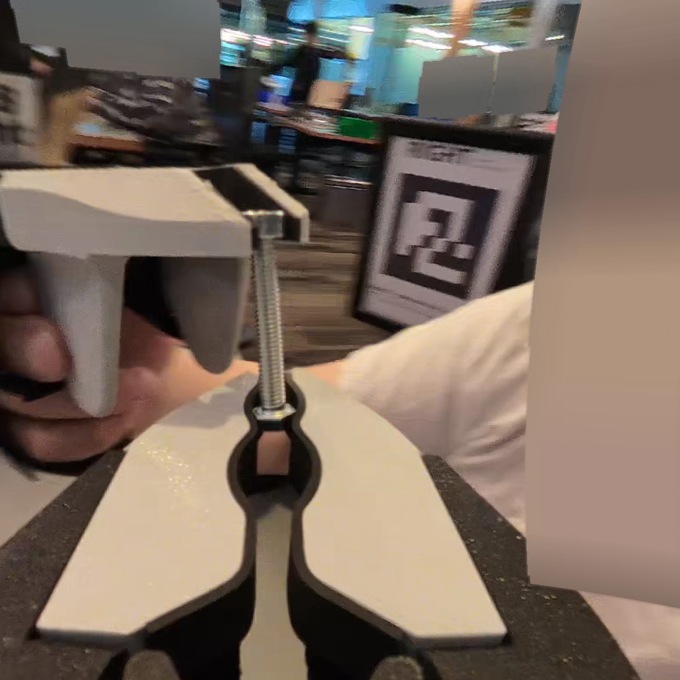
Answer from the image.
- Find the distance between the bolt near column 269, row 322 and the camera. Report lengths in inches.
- About 4.0 inches from the camera.
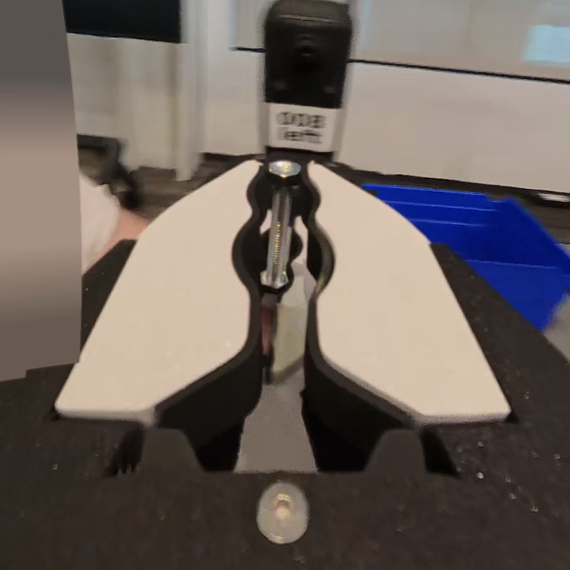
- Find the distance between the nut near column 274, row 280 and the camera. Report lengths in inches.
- About 6.0 inches from the camera.
